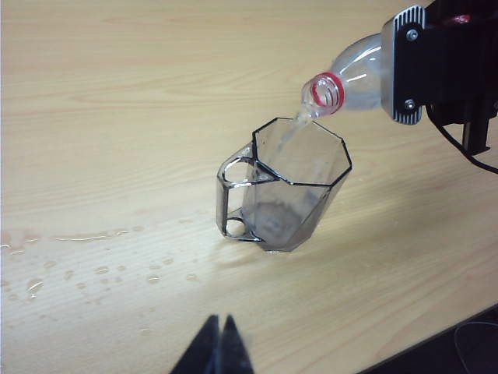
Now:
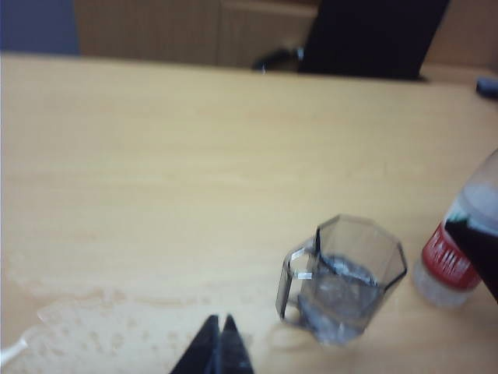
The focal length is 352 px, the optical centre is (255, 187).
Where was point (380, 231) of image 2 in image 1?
[322, 129]
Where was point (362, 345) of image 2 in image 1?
[310, 249]
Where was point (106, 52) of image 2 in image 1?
out of view
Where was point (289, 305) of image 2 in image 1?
[232, 220]
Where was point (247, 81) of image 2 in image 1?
out of view
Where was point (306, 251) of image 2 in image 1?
[243, 158]
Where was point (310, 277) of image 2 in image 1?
[249, 185]
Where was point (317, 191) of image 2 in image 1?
[254, 99]
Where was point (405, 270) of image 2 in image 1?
[349, 167]
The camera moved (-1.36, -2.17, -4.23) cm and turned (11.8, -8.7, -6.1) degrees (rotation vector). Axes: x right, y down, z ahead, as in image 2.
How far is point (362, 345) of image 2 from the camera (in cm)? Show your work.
Same point in image 1: (310, 249)
Lens distortion: small
Corrected for the turn = (310, 249) rotated by (-11.8, 8.7, 6.1) degrees = (360, 341)
Shift in y = 341 - 345 = -4 px, too small to triangulate
Depth: about 35.2 cm
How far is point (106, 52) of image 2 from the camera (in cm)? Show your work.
Same point in image 1: out of view, so can't triangulate
Depth: about 134.0 cm
